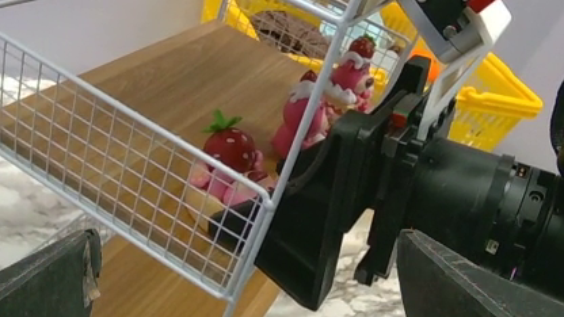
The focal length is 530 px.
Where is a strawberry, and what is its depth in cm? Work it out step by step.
Position in the image: (228, 144)
Edge pixels: (209, 129), (257, 154)
Size in pixels = √((257 − 209)² + (154 − 129)²) = 54 px
True size ≈ 3.2 cm
Depth = focal length × true size / size in pixels = 530 × 3.2 / 54 = 31.4 cm
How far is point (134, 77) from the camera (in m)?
0.419
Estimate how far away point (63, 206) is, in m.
0.626
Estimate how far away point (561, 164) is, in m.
0.218
